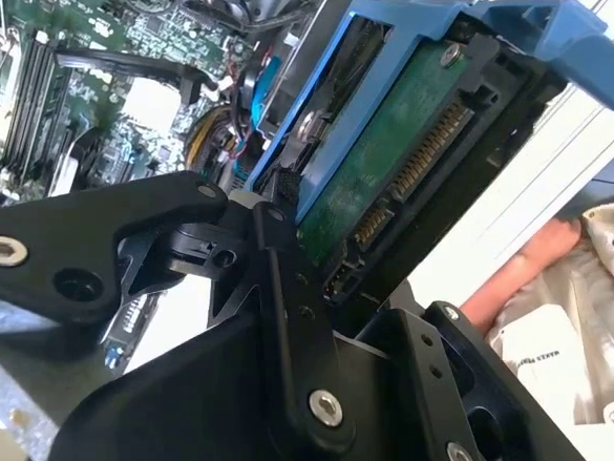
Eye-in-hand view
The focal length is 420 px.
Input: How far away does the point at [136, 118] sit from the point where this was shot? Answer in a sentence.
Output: The point at [136, 118] appears at a camera distance of 38.5 cm.
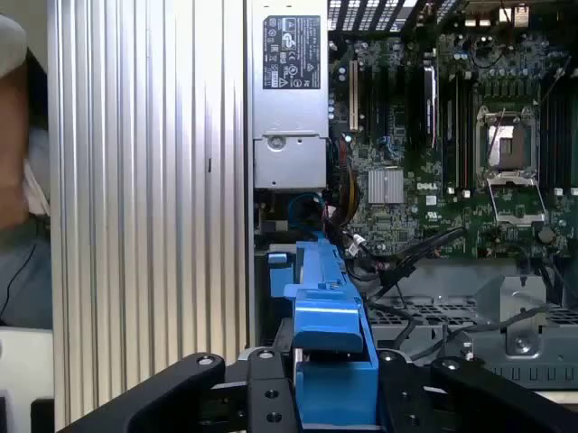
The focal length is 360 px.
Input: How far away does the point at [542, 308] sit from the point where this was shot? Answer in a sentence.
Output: The point at [542, 308] appears at a camera distance of 35.8 cm.
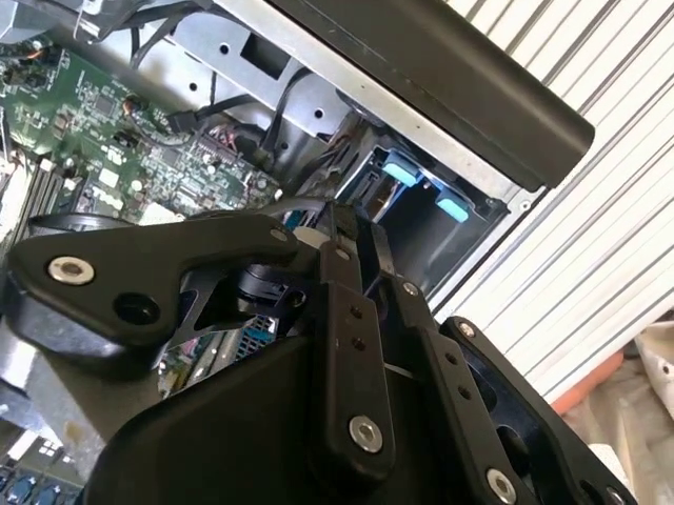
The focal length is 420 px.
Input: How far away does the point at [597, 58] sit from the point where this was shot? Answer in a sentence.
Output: The point at [597, 58] appears at a camera distance of 31.2 cm.
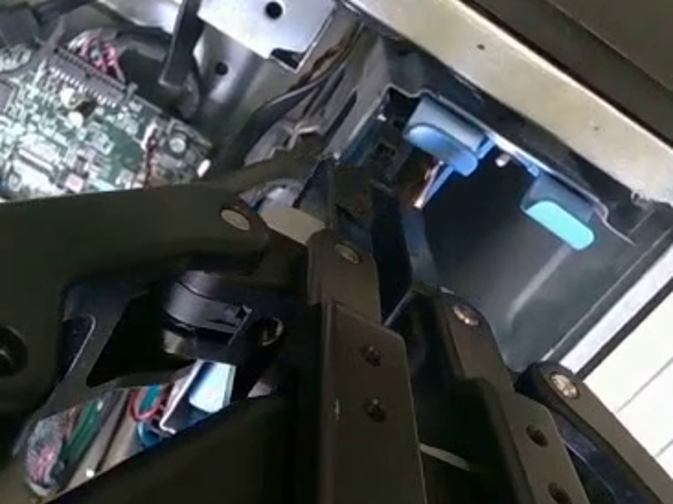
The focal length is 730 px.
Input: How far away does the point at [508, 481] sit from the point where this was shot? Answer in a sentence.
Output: The point at [508, 481] appears at a camera distance of 8.3 cm.
